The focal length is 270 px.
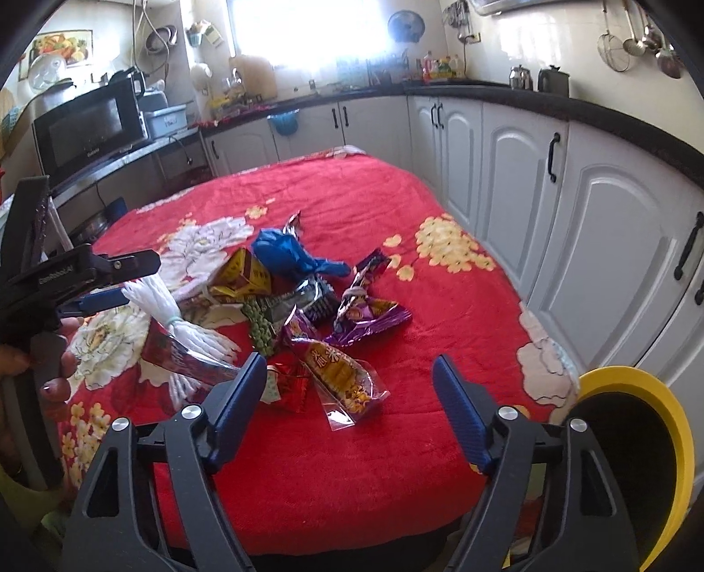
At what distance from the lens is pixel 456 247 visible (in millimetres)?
224

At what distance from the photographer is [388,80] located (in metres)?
1.55

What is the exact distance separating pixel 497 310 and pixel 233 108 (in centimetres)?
211.0

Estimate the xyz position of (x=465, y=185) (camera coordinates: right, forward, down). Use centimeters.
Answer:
(48.5, 100.1, -43.7)

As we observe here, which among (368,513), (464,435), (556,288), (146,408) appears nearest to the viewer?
(464,435)

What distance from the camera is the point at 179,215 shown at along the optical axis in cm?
45.4

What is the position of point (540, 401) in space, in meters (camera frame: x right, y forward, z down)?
(0.119, 0.126, 0.070)

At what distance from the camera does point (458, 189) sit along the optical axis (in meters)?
1.08

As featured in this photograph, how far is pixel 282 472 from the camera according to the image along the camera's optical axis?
0.12 metres

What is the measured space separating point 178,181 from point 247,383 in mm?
1750

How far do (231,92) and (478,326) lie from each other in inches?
83.22

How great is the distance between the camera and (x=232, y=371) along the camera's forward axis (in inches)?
5.55

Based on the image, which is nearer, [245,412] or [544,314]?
[245,412]

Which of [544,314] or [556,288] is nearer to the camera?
[556,288]

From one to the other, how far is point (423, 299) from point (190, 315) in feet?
0.69

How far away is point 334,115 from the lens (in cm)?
134.9

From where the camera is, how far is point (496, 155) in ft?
2.31

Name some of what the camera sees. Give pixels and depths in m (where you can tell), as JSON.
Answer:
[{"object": "foam net", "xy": [172, 308]}, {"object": "microwave", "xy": [88, 128]}, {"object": "yellow-rimmed bin", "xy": [651, 462]}, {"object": "purple wrapper", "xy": [365, 308], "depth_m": 0.185}, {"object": "clear yellow snack packet", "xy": [339, 374]}, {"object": "blue bag", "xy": [286, 255], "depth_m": 0.214}]
